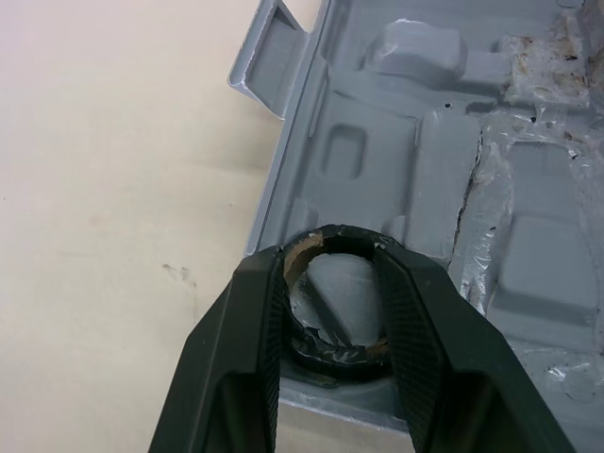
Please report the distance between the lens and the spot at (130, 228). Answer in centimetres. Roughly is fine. About 15 cm.
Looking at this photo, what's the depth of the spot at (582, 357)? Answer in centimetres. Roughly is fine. About 10 cm.
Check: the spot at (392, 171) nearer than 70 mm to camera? No.
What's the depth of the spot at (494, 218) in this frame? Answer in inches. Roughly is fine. About 5 in.
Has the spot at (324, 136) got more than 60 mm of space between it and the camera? Yes.
